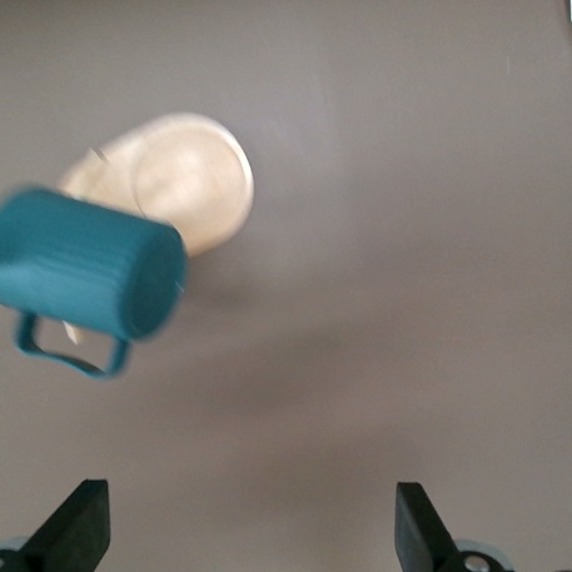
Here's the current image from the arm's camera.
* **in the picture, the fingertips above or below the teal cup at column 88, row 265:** below
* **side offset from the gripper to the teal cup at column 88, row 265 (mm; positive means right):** -100
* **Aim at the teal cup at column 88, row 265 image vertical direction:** up
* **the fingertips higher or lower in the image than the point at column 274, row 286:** lower
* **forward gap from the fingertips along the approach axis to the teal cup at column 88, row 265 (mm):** 113
